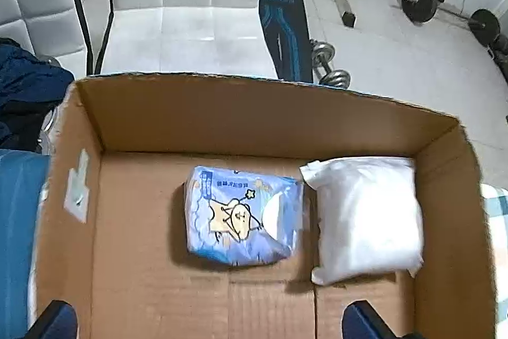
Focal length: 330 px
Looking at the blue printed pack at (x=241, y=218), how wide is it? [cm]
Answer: My estimate is 9.2 cm.
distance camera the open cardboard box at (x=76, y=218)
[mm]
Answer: That's 221 mm.
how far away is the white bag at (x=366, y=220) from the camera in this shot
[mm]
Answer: Depth: 237 mm.
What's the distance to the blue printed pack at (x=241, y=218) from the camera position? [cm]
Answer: About 25.0 cm from the camera.
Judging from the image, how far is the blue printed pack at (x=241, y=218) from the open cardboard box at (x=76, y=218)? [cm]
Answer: That's roughly 12.2 cm.
